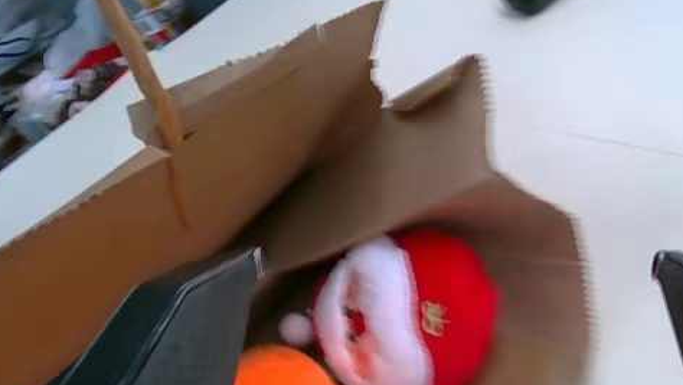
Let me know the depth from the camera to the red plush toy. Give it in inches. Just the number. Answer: 7
